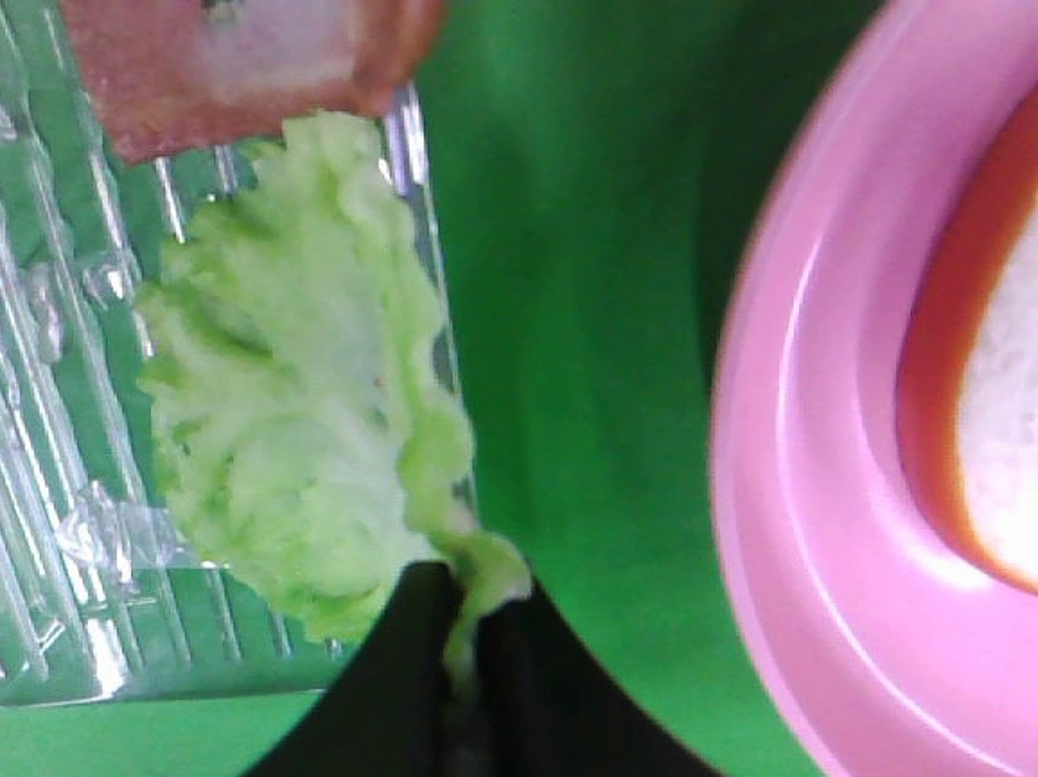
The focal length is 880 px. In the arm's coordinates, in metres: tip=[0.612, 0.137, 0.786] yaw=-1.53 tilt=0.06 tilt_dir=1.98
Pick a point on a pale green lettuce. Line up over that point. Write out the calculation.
Pale green lettuce: at (293, 404)
Where the gripper would land: (469, 454)
Error right in the image: about -0.030 m
Error up in the image: about 0.016 m
Image right, in the arm's axes = (cos(yaw), sin(yaw)) = (cos(-1.53), sin(-1.53)) = (0.041, -0.999)
Image up, in the arm's axes = (-sin(yaw), cos(yaw)) = (0.999, 0.041)
Move = error right * image right + error up * image up = -0.030 * (0.041, -0.999) + 0.016 * (0.999, 0.041) = (0.015, 0.031) m
Goal = tip + move = (0.612, 0.137) + (0.015, 0.031) = (0.627, 0.168) m
Length of the move = sqrt(0.015^2 + 0.031^2) = 0.034 m
Lined up before moving (within 0.02 m)? 0.034 >= 0.02, so no
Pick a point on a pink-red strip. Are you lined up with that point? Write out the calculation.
Pink-red strip: at (232, 70)
Where the gripper would land: (469, 454)
Error right in the image: about -0.041 m
Error up in the image: about 0.068 m
Image right, in the arm's axes = (cos(yaw), sin(yaw)) = (cos(-1.53), sin(-1.53)) = (0.041, -0.999)
Image up, in the arm's axes = (-sin(yaw), cos(yaw)) = (0.999, 0.041)
Move = error right * image right + error up * image up = -0.041 * (0.041, -0.999) + 0.068 * (0.999, 0.041) = (0.066, 0.044) m
Goal = tip + move = (0.612, 0.137) + (0.066, 0.044) = (0.678, 0.181) m
Length of the move = sqrt(0.066^2 + 0.044^2) = 0.079 m
Lined up (within 0.02 m)? 0.079 >= 0.02, so no
